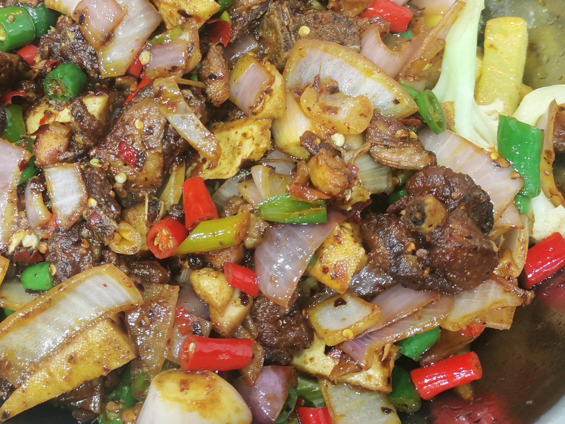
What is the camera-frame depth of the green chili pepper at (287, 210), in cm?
23.4
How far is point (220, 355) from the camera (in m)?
0.24
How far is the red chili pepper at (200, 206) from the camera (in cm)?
23.8
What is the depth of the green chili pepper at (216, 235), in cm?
23.5
